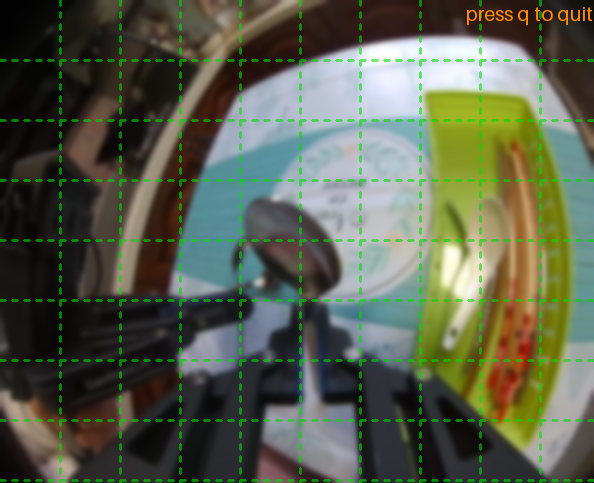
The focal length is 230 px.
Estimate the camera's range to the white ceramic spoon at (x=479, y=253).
14.4 cm

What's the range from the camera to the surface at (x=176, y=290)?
39.0 cm

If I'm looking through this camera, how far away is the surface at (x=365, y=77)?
26.4 cm

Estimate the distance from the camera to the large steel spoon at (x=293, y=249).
10.3 cm

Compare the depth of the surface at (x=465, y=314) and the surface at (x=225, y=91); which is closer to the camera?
the surface at (x=465, y=314)

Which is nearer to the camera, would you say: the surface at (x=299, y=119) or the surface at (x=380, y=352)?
the surface at (x=380, y=352)

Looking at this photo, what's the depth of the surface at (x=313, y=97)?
31.0 cm

